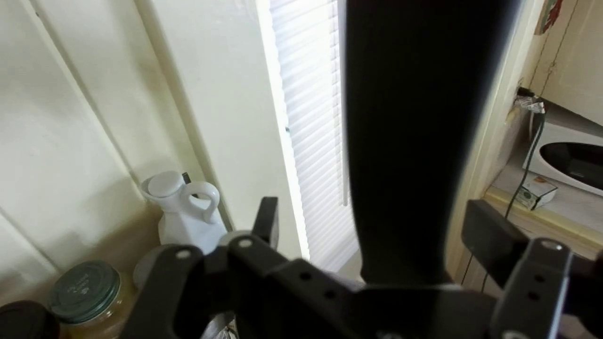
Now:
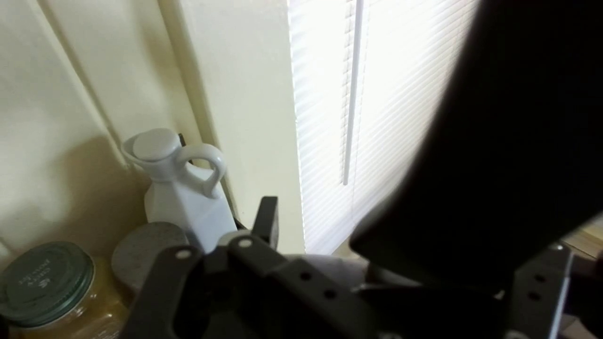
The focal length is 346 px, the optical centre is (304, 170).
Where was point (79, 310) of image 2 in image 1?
[109, 312]
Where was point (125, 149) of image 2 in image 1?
[142, 188]
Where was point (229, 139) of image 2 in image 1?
[225, 174]
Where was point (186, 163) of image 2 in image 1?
[190, 196]
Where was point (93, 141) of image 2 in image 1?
[119, 183]
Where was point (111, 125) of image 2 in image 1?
[132, 170]
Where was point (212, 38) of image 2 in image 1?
[207, 99]
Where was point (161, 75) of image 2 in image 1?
[169, 129]
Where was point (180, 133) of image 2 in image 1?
[184, 174]
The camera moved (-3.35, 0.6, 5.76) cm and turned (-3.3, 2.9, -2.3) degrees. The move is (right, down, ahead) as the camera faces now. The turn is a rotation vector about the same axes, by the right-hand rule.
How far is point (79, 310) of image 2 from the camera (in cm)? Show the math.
Match in image 1: (109, 312)
Lens distortion: small
Without the rotation = (109, 312) rotated by (3.3, -2.9, 2.3) degrees = (84, 285)
Disparity in y = 285 - 310 = -25 px
Pixels from centre = 285 - 170 = 115 px
Depth = (focal length * move down - pixels from centre * move ahead) / disparity = (346 * 0.6 - 115 * 5.76) / (-25) = (207.6 - 662.4) / (-25) = -454.8 / (-25) = 18.2 cm
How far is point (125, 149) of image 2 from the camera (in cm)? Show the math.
Match in image 1: (142, 188)
Lens distortion: small
Without the rotation = (142, 188) rotated by (3.3, -2.9, 2.3) degrees = (120, 161)
Disparity in y = 161 - 149 = 12 px
Pixels from centre = 161 - 170 = -9 px
Depth = (focal length * move down - pixels from centre * move ahead) / disparity = (346 * 0.6 - (-9) * 5.76) / 12 = (207.6 - (-51.84)) / 12 = 259.44 / 12 = 21.6 cm
